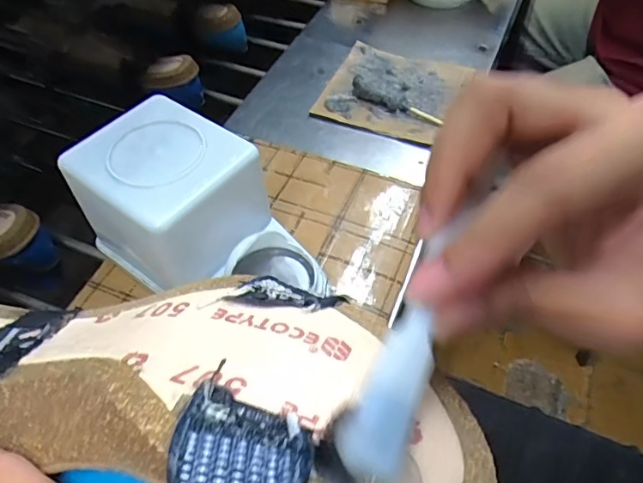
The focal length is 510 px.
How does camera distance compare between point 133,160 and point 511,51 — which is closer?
point 133,160

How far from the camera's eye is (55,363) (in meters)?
0.17

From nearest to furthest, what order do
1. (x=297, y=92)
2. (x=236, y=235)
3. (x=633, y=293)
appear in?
1. (x=633, y=293)
2. (x=236, y=235)
3. (x=297, y=92)

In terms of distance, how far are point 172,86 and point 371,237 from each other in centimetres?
30.9

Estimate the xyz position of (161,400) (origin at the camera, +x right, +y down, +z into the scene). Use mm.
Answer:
(-41, 41, 130)

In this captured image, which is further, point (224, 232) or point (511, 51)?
point (511, 51)

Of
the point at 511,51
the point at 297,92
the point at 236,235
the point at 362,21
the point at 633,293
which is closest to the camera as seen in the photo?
the point at 633,293

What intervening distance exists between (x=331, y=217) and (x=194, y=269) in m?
0.14

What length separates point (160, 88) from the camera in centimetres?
57.5

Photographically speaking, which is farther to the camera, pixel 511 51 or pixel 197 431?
pixel 511 51

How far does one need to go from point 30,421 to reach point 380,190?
0.35m

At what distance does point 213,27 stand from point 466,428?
637 mm

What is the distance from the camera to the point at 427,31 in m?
0.67

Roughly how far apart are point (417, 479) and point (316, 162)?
39.0 centimetres

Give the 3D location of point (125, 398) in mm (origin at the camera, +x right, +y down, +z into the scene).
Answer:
(-51, 41, 132)

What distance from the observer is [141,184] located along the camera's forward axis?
1.075ft

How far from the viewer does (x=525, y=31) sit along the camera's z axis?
996mm

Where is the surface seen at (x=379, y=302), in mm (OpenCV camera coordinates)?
(44, 46, 391)

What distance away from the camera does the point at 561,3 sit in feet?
2.97

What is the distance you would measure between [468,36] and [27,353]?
24.32 inches

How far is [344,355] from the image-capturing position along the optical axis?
0.15m

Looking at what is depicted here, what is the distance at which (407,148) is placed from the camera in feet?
1.67

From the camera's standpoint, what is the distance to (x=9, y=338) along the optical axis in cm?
19.0
